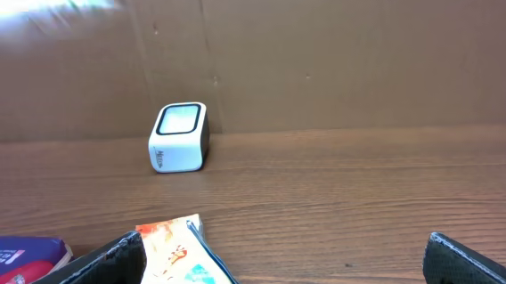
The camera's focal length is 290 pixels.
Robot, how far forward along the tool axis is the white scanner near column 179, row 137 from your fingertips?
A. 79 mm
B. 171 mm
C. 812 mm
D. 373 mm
D

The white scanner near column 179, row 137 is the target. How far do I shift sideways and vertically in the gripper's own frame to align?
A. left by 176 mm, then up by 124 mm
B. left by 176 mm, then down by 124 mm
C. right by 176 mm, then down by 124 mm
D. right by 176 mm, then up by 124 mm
B

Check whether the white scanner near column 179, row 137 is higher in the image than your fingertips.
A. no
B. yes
B

